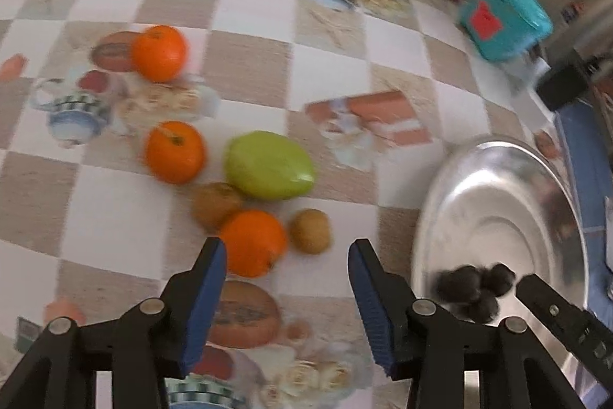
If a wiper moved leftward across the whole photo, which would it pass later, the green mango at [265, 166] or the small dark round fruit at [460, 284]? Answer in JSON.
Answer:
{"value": "the green mango"}
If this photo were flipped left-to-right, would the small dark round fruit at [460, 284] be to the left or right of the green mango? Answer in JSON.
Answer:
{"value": "left"}
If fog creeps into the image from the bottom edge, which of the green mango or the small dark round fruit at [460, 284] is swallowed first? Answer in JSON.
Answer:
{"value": "the small dark round fruit"}
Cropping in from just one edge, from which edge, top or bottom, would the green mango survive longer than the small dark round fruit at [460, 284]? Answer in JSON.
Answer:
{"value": "bottom"}
